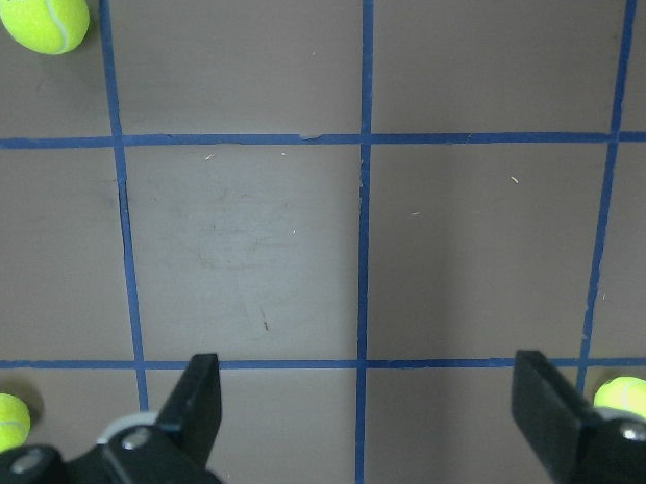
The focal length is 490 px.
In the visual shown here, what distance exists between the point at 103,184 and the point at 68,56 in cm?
12.0

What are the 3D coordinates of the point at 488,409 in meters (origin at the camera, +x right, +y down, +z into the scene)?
(0.182, 0.185, 0.534)

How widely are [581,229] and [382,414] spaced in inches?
11.26

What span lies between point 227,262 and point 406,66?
258mm

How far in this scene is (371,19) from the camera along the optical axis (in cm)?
44.2

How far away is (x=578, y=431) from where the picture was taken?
0.106 metres

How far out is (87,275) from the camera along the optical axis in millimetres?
502

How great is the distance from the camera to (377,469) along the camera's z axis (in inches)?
21.78

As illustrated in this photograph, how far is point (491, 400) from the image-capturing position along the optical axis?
531 mm

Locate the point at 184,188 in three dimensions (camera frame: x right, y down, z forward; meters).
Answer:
(-0.135, -0.052, 0.480)

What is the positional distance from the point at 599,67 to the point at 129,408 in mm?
591

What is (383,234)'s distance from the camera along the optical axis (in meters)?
0.489

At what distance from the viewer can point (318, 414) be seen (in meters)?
0.537

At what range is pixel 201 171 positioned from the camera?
1.561ft

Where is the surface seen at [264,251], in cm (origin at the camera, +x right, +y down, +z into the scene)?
(-5.9, 1.0, 49.4)

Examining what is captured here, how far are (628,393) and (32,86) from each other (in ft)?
2.126

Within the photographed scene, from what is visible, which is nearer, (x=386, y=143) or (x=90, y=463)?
(x=90, y=463)

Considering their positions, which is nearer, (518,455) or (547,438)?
(547,438)

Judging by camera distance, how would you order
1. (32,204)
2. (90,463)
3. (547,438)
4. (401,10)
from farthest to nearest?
(32,204), (401,10), (547,438), (90,463)

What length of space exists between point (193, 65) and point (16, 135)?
0.185 m

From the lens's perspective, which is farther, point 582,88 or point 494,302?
point 494,302

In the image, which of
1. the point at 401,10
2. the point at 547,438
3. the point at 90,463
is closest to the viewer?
the point at 90,463

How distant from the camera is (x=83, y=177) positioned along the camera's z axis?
1.570 ft
